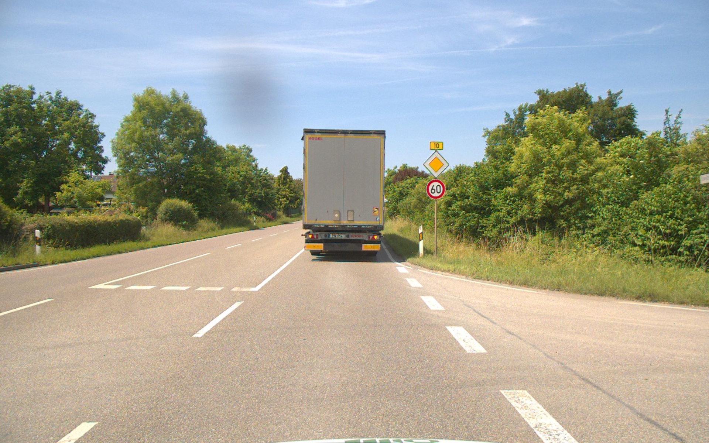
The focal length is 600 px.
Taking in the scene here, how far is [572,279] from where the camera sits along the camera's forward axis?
1200 centimetres

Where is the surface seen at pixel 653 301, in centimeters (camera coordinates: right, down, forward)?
(512, 139, 1044)

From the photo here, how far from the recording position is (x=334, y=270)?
1580cm

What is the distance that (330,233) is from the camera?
21757 millimetres

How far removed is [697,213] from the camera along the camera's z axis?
1678cm

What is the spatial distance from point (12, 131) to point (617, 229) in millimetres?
64037

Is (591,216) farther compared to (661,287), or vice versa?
(591,216)

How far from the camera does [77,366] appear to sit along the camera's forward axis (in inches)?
232

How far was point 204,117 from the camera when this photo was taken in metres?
48.9

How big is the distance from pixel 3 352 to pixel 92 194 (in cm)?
6432

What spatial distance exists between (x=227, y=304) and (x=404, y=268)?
764 centimetres

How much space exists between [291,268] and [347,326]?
26.8ft

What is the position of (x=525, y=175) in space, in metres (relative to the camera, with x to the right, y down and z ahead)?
(6.59, -1.63, 23.84)

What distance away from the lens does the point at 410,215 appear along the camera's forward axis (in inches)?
1913

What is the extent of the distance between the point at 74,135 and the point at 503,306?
66.9 metres

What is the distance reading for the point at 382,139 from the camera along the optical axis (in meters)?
18.2

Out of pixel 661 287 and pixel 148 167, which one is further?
pixel 148 167

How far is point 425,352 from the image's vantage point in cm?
660

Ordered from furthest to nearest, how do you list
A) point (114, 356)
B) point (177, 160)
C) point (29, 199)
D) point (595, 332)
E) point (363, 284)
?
point (29, 199), point (177, 160), point (363, 284), point (595, 332), point (114, 356)

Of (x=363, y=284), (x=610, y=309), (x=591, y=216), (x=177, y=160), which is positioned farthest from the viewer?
(x=177, y=160)

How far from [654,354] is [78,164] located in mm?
69765

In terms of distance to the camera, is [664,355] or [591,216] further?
[591,216]

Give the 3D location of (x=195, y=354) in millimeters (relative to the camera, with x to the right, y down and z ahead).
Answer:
(-1786, 1413, 6462)
